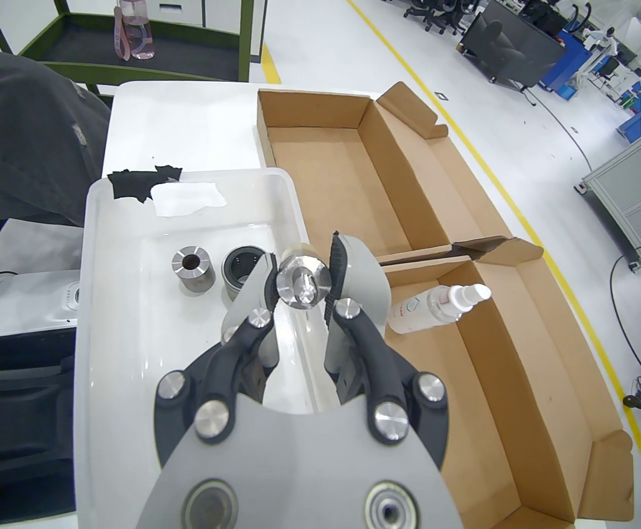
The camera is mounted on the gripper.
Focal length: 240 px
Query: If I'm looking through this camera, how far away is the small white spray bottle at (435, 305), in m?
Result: The depth is 0.241m.
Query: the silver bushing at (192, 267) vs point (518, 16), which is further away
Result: Point (518, 16) is more distant.
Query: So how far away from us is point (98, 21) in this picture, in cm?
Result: 73.9cm.
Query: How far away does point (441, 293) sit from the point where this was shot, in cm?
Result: That's 23.8cm.
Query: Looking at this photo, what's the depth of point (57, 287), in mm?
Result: About 456mm from the camera.
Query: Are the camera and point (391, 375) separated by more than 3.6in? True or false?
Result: false
